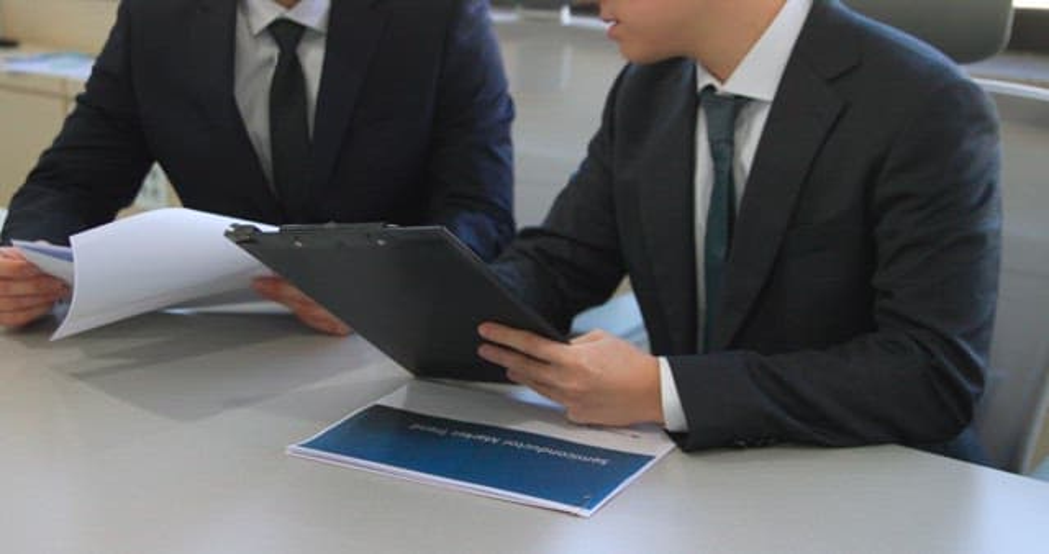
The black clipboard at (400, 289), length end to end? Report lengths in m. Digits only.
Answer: 0.327
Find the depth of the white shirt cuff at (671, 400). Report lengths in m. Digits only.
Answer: 1.671
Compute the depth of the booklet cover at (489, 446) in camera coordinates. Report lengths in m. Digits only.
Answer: 1.645
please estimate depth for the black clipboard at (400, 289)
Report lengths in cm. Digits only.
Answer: 166.7
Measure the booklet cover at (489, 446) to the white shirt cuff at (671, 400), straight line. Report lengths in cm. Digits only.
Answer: 17.7
